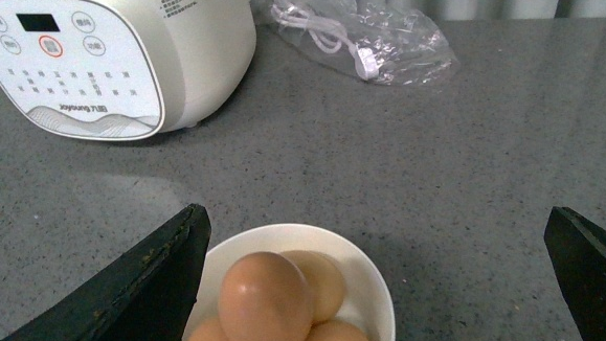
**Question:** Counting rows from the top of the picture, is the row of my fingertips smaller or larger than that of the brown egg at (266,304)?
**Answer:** The row number is smaller for the fingertips.

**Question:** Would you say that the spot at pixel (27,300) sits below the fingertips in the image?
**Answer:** Yes.

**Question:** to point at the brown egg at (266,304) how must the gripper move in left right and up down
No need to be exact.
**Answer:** You'd go 4 cm left and 9 cm down.

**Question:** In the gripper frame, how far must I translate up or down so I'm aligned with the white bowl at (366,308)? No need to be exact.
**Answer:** Just 13 cm down.

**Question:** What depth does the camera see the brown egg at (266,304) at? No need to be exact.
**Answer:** Depth: 18 cm.

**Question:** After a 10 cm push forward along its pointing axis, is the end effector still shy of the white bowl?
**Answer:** No.

